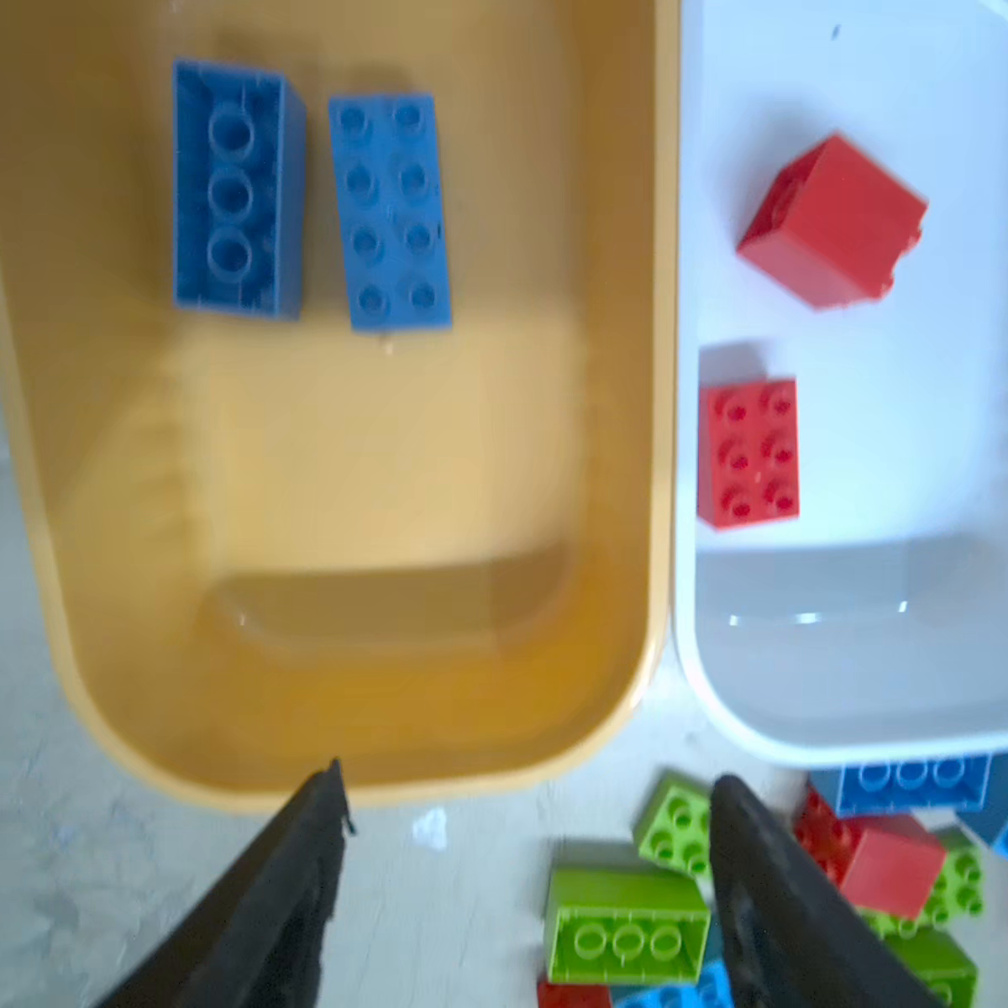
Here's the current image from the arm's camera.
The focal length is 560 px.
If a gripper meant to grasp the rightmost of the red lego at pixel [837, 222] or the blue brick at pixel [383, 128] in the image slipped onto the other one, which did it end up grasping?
The blue brick.
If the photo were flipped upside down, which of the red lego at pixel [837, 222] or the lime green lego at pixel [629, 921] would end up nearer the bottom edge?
The red lego.
